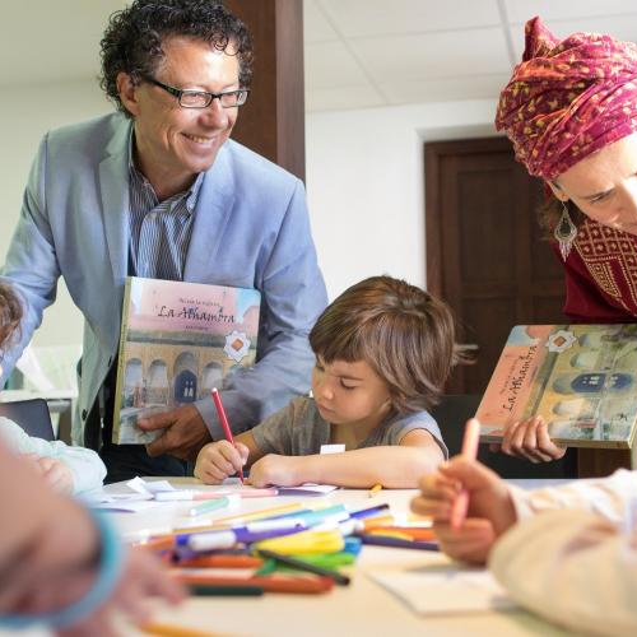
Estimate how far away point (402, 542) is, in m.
0.862
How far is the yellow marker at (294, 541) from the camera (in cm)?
83.9
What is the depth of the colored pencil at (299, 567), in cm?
74.3
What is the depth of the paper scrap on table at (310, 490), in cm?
137.0
